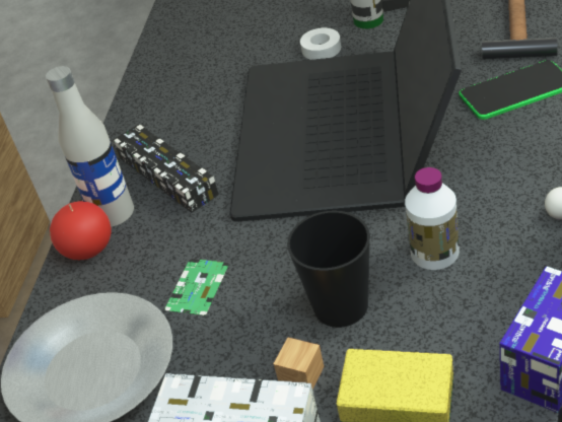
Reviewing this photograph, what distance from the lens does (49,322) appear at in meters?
1.147

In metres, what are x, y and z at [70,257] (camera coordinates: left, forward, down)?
(0.267, 1.220, 0.058)

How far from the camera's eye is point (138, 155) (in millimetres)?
1330

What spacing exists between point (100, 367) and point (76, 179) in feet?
0.869

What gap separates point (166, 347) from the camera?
108.4cm

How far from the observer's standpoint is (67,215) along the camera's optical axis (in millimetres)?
1208

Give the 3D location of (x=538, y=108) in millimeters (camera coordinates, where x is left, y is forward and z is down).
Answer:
(-362, 1317, -145)

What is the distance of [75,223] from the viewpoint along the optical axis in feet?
3.936

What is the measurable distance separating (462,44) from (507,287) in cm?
51.0

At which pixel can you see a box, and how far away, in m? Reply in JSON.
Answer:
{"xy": [165, 167], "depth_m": 1.300}

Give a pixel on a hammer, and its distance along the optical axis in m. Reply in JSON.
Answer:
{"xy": [517, 21], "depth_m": 1.436}

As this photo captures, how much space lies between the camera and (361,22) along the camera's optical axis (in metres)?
1.532

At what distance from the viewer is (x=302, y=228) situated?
1069 millimetres

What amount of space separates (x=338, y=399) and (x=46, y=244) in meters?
1.801

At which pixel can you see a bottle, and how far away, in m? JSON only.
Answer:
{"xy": [432, 221], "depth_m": 1.075}

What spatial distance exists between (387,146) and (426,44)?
15.1 cm

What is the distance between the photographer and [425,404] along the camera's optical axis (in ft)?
3.117
